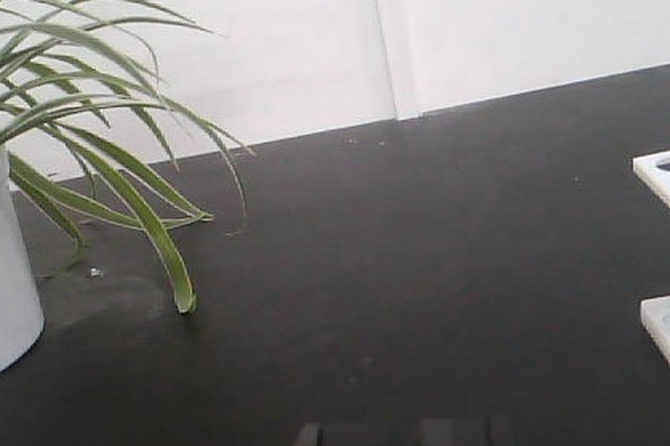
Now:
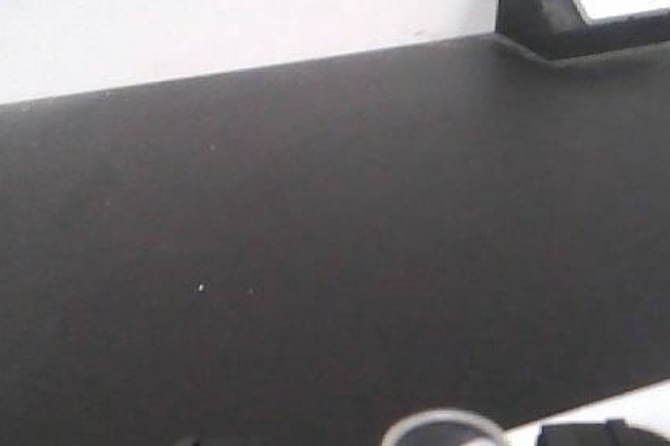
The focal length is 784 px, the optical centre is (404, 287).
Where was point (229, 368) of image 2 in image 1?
[598, 209]
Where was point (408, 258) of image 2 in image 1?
out of view
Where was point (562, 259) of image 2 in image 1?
out of view
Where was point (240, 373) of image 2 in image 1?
[605, 210]
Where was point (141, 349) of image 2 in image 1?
[547, 203]
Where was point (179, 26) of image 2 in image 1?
[548, 52]
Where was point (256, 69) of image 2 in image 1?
[598, 78]
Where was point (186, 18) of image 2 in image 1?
[553, 46]
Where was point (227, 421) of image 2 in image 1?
[600, 226]
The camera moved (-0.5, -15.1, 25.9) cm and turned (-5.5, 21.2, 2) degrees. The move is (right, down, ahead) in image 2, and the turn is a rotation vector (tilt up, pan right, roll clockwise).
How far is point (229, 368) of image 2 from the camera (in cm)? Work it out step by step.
Match in image 1: (598, 209)
Lens distortion: small
Corrected for the turn = (598, 209) rotated by (5.5, -21.2, -2) degrees = (300, 132)
Shift in y = 132 - 368 = -236 px
Pixels from centre = 132 - 287 = -155 px
Depth = (focal length × move down - pixels from centre × move ahead) / shift = (784 × (-15.1) - (-155) × 25.9) / (-236) = (-11838.4 - (-4014.5)) / (-236) = -7823.9 / (-236) = 33.2 cm
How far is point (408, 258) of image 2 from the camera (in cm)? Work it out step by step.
Match in image 1: out of view, so can't triangulate
Estimated depth ≈ 39.9 cm
